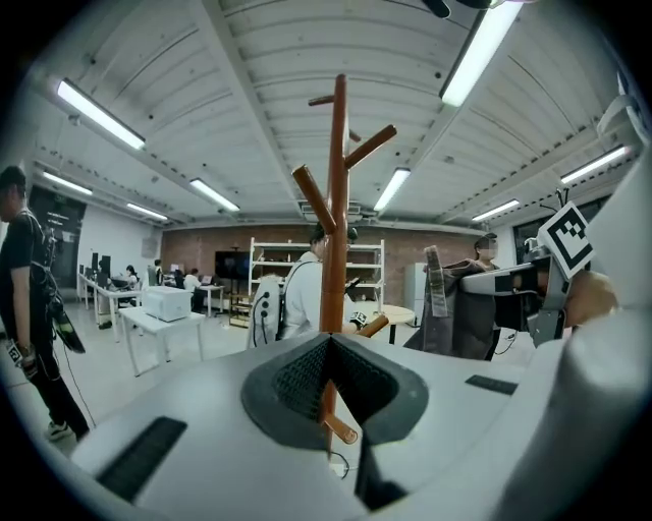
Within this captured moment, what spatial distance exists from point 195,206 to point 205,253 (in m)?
1.422

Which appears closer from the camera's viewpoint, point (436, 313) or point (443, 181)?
point (436, 313)

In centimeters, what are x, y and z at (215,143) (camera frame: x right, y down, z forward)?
(-148.2, -152.4, 147.8)

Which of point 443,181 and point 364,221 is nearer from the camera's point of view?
point 443,181

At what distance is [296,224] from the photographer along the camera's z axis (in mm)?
3951

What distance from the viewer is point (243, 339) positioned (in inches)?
91.25

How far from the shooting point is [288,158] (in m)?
1.969

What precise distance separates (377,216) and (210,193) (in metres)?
3.461

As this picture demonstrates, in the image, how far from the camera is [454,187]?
89.07 inches

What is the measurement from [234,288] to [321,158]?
139.81 inches

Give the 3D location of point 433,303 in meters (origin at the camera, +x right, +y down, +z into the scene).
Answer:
(0.145, 0.062, 0.182)

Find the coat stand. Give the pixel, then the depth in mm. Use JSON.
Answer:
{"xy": [336, 239], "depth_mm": 197}

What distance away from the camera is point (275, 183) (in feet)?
8.574

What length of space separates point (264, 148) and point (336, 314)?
2.077m

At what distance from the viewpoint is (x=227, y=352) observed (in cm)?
181.7

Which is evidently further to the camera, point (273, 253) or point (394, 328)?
point (273, 253)

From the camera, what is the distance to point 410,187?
254.5cm

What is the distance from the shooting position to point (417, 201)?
307.2 centimetres
